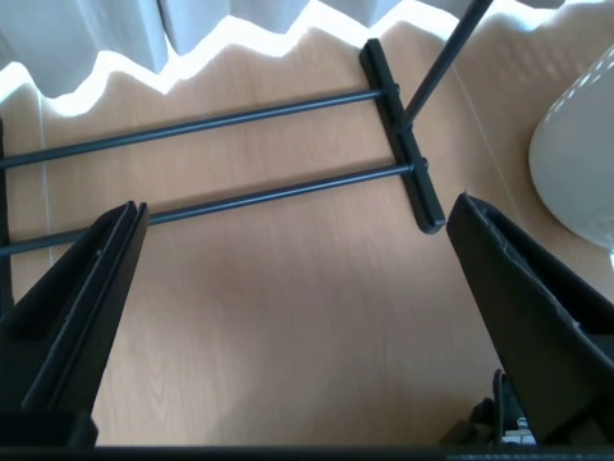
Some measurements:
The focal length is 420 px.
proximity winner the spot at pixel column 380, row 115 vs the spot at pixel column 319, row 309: the spot at pixel column 319, row 309
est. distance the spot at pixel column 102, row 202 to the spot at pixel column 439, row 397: 66 cm
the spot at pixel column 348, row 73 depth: 87 cm
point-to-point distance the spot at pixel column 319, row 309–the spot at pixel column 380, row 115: 40 cm
